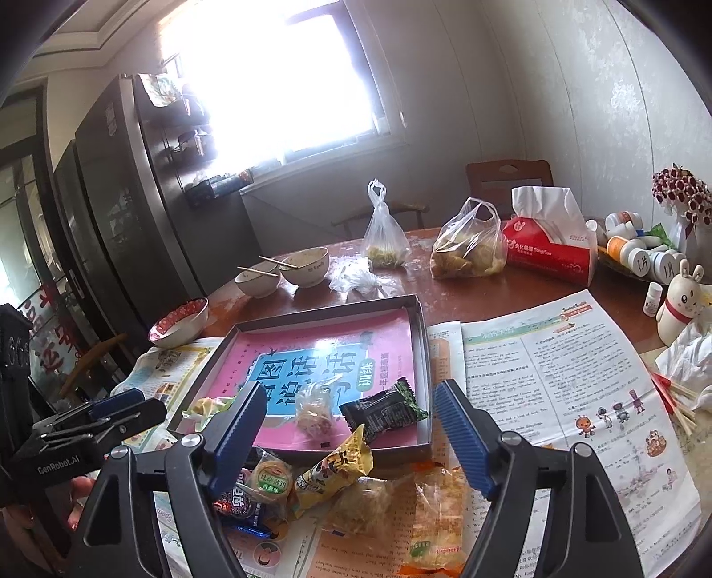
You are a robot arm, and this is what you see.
How far is pixel (267, 226) beyond pixel (225, 511) as seen from the camera (centimeters)? A rough figure will do. Return JSON. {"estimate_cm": 125}
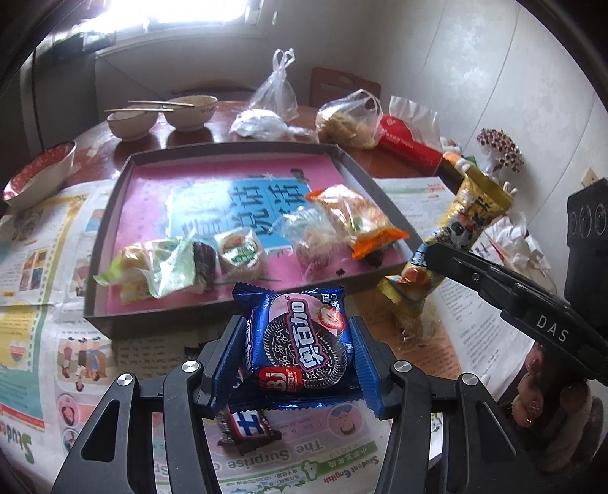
How far is pixel (433, 304) beyond pixel (464, 190) as seen from the camera (centimeters)? A rough figure will do. Return JSON. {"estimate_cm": 11}
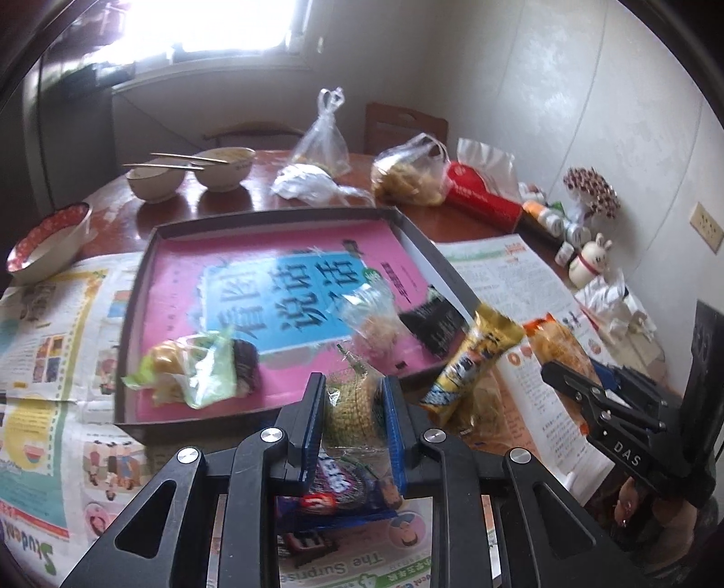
How far is pixel (364, 350) beyond pixel (451, 510) as seen from the camera (centimeters)? A rough figure will do. Return JSON. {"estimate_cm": 15}
